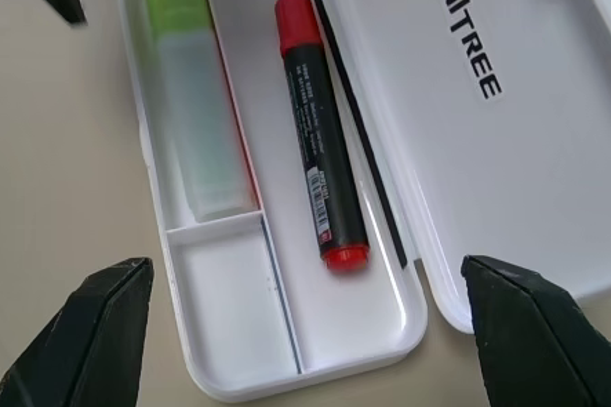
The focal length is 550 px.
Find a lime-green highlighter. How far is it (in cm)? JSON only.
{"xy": [188, 83], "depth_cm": 22.3}
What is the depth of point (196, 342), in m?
0.200
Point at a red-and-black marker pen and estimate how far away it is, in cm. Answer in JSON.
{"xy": [320, 131], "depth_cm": 21.0}
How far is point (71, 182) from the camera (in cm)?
22.1
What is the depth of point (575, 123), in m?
0.149
